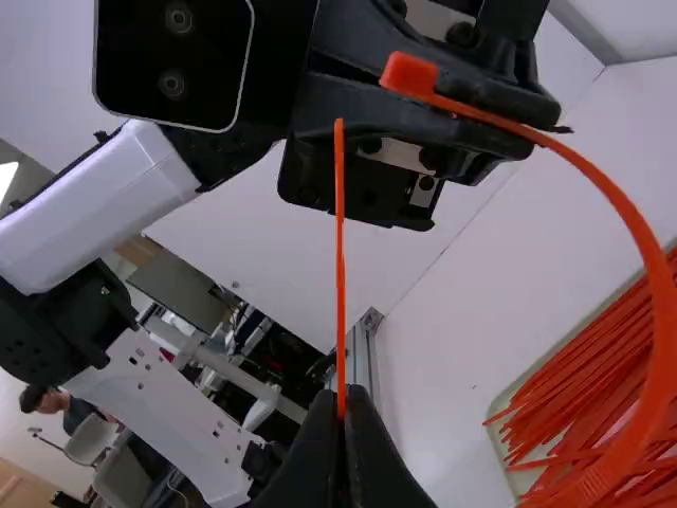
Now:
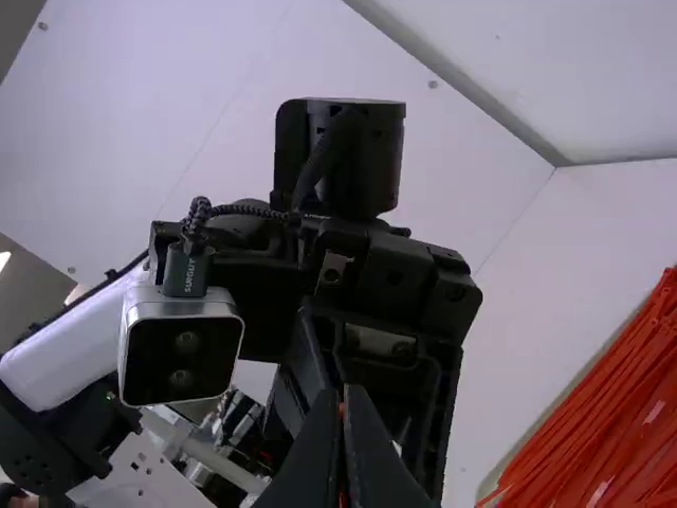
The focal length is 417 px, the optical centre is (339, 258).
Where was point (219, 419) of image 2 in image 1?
[232, 331]
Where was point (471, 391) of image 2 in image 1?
[487, 309]
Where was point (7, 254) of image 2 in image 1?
[14, 165]
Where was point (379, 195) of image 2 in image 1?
moved
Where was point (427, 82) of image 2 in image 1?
out of view
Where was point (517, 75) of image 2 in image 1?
out of view
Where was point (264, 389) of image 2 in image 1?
[272, 302]
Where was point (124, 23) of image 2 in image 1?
out of view
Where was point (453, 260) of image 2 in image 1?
moved
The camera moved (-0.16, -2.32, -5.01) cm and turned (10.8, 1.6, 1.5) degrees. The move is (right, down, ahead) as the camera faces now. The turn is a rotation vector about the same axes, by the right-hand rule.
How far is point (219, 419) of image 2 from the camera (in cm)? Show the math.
In image 1: (232, 331)
Lens distortion: small
Corrected for the turn = (232, 331) rotated by (-10.8, -1.6, -1.5) degrees = (216, 420)
Parallax in x = 216 - 219 = -3 px, too small to triangulate
Depth: about 201.0 cm
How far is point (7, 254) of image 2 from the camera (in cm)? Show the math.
In image 1: (14, 165)
Lens distortion: small
Corrected for the turn = (14, 165) rotated by (-10.8, -1.6, -1.5) degrees = (1, 253)
Parallax in x = 1 - 7 = -6 px, too small to triangulate
Depth: about 288.7 cm
